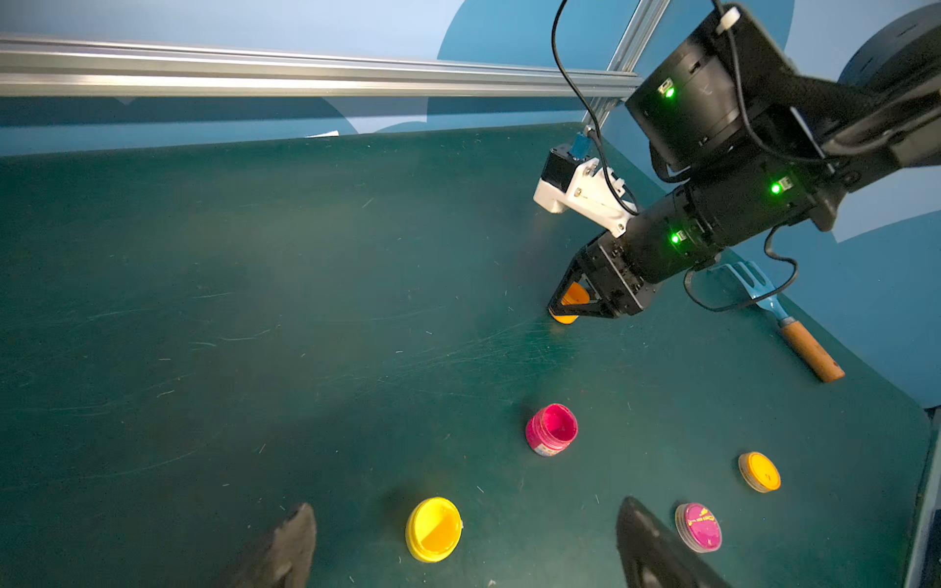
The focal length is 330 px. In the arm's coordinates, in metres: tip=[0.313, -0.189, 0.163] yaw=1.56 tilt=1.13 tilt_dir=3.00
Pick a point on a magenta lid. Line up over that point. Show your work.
Magenta lid: pixel (701, 521)
Going straight down, the gripper lands at: (404, 551)
Offset right in the image: about 0.237 m
Offset up in the image: about 0.021 m
Image right, in the arm's axes = (cos(yaw), sin(yaw)) = (cos(1.56), sin(1.56)) = (0.011, 1.000)
Image up, in the arm's axes = (-sin(yaw), cos(yaw)) = (-1.000, 0.011)
Move = offset right * image right + offset up * image up = 0.237 * (0.011, 1.000) + 0.021 * (-1.000, 0.011) = (-0.018, 0.237) m
Goal = tip + move = (0.313, -0.189) + (-0.018, 0.237) = (0.295, 0.048) m
Distance to move = sqrt((-0.018)^2 + 0.237^2) = 0.238 m
Lined up to begin with (within 0.02 m)? 0.238 >= 0.02, so no
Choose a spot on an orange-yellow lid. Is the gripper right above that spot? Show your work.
Orange-yellow lid: pixel (762, 470)
Going straight down, the gripper lands at: (404, 551)
Offset right in the image: about 0.334 m
Offset up in the image: about 0.063 m
Image right, in the arm's axes = (cos(yaw), sin(yaw)) = (cos(1.56), sin(1.56)) = (0.011, 1.000)
Image up, in the arm's axes = (-sin(yaw), cos(yaw)) = (-1.000, 0.011)
Move = offset right * image right + offset up * image up = 0.334 * (0.011, 1.000) + 0.063 * (-1.000, 0.011) = (-0.059, 0.335) m
Goal = tip + move = (0.313, -0.189) + (-0.059, 0.335) = (0.254, 0.146) m
Distance to move = sqrt((-0.059)^2 + 0.335^2) = 0.340 m
Lined up (within 0.02 m)? 0.340 >= 0.02, so no
